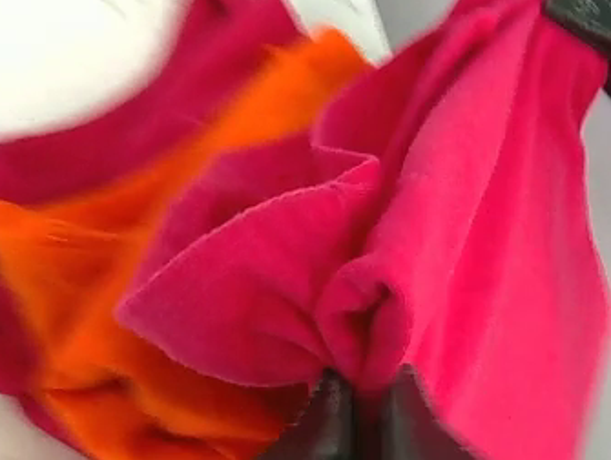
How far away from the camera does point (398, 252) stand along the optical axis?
0.14 metres

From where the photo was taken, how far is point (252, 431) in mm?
167

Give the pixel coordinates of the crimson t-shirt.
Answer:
[486, 219]

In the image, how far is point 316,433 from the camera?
0.10m

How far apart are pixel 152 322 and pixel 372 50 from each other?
0.33 metres

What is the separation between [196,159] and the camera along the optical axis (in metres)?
0.25

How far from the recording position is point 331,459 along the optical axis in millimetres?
91

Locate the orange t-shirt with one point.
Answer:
(106, 305)

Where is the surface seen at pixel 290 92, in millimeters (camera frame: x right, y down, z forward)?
(-5, -53, 287)

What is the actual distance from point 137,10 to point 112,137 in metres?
0.07

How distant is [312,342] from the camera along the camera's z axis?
13.8 cm

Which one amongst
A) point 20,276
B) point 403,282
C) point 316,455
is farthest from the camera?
point 20,276

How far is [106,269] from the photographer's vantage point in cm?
20.2

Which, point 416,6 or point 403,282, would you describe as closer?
point 403,282

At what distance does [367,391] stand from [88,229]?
0.383 ft

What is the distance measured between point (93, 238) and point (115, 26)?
106mm

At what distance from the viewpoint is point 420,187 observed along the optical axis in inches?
6.17

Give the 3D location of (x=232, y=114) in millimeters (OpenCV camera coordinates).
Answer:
(-26, -41, 267)

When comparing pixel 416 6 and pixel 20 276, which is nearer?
pixel 20 276
